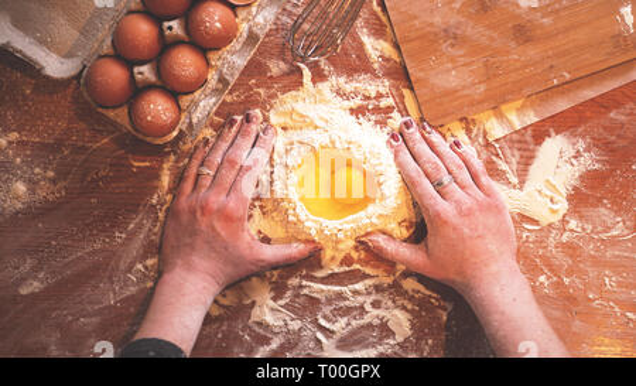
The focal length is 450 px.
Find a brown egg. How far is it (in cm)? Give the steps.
Pixel: (109, 82)
Endpoints: (101, 58), (118, 105)
Apparent span = √((118 − 101)² + (105 − 58)²) = 50 px
Actual span ≈ 4.6 cm
Depth = focal length × actual span / apparent span = 450 × 4.6 / 50 = 41.4 cm
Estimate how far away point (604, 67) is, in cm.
46.9
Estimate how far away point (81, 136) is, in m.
0.47
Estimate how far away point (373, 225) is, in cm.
46.6
